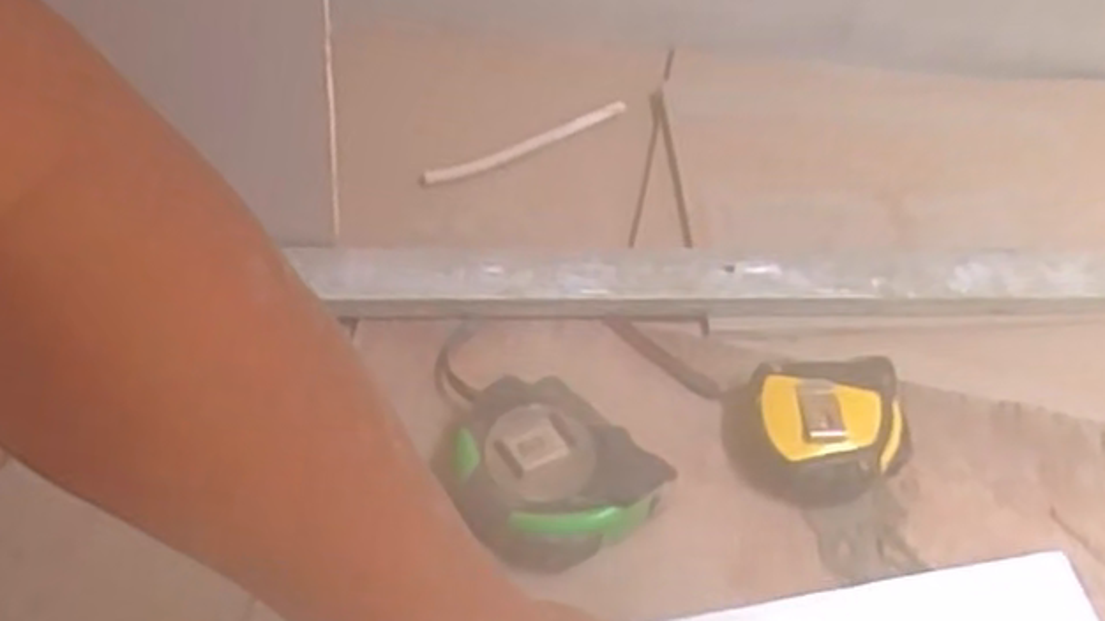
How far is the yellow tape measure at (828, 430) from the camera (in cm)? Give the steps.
Opposite edges: (723, 432), (909, 434)
True span ≈ 9.3 cm
Span in pixels = √((909 − 723)² + (434 − 432)²) = 186 px
Focal length ≈ 1170 px
Distance from the camera = focal length × true span ÷ span in pixels = 1170 × 9.3 ÷ 186 = 58.5 cm
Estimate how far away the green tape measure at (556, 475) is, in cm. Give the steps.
Opposite edges: (475, 397), (640, 524)
True span ≈ 9.9 cm
Span in pixels = √((640 − 475)² + (524 − 397)²) = 208 px
Distance from the camera = focal length × true span ÷ span in pixels = 1170 × 9.9 ÷ 208 = 55.7 cm
